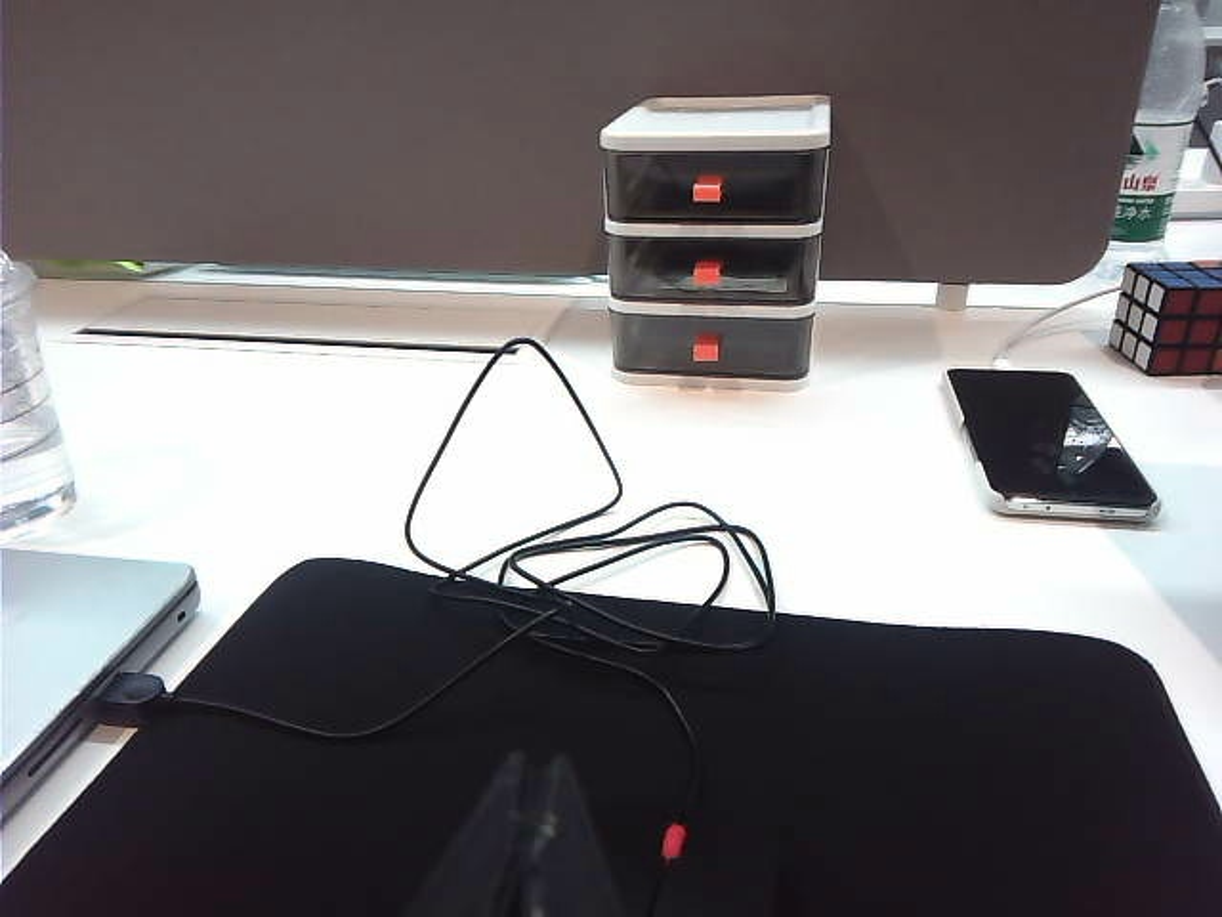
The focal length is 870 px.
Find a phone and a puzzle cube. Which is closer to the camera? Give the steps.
Phone: at (1049, 446), depth ≈ 45.6 cm
Puzzle cube: at (1169, 316), depth ≈ 52.9 cm
Compare the depths: 45.6 < 52.9
Answer: phone
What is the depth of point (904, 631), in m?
0.339
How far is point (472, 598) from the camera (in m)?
0.363
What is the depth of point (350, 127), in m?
0.695
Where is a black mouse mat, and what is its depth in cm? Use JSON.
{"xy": [917, 767], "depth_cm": 28.1}
